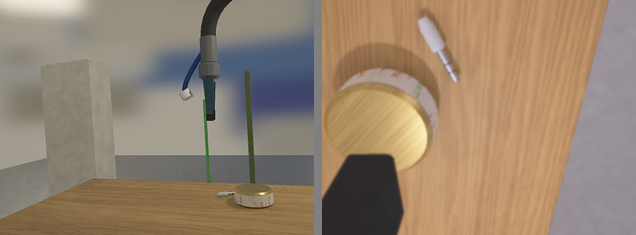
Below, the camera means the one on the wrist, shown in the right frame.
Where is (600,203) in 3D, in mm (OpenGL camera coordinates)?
(449, -318, -1259)

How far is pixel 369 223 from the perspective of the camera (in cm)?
6.3

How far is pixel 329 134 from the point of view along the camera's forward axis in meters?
0.271

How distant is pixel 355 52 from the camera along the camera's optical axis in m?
0.271

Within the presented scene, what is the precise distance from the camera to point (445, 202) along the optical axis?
13.87 inches

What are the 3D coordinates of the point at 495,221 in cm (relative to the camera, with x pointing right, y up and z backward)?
(1.7, -10.8, -36.2)

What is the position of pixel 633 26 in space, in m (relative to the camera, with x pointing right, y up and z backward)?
(0.430, 0.252, -0.911)

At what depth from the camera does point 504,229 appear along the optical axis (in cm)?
36.8

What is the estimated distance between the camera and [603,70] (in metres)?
0.983

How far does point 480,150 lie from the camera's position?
316 millimetres

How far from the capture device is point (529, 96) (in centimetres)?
28.4

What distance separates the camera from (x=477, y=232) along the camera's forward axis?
37.2cm
